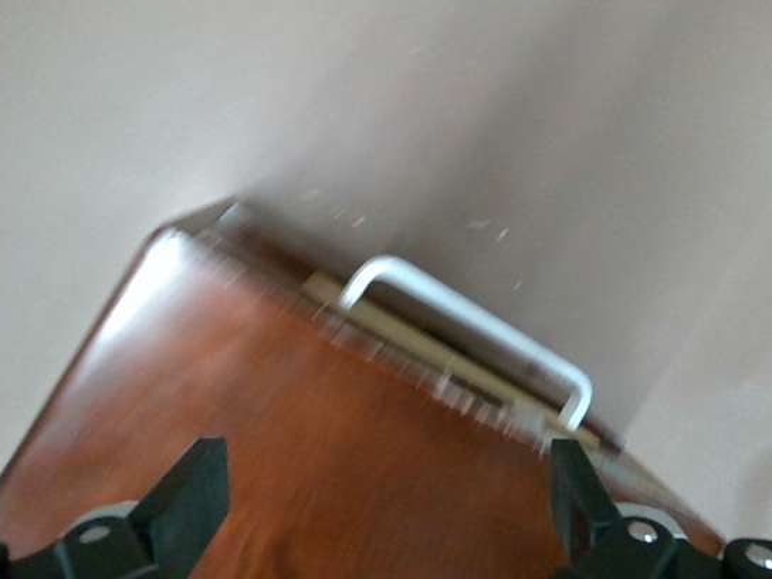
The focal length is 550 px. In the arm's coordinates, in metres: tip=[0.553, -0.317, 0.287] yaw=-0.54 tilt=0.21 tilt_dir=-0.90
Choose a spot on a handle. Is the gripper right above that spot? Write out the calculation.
Handle: pixel (393, 270)
Where the gripper would land: (363, 352)
Error right in the picture ≈ 0.022 m
Error up in the picture ≈ 0.026 m
Picture right, in the arm's axes = (cos(yaw), sin(yaw)) = (cos(-0.54), sin(-0.54)) = (0.858, -0.514)
Picture up, in the arm's axes = (-sin(yaw), cos(yaw)) = (0.514, 0.858)
Move = error right * picture right + error up * picture up = 0.022 * (0.858, -0.514) + 0.026 * (0.514, 0.858) = (0.032, 0.011) m
Goal = tip + move = (0.553, -0.317) + (0.032, 0.011) = (0.585, -0.306) m
Length of the move = sqrt(0.032^2 + 0.011^2) = 0.034 m
Lined up (within 0.02 m)? 0.034 >= 0.02, so no
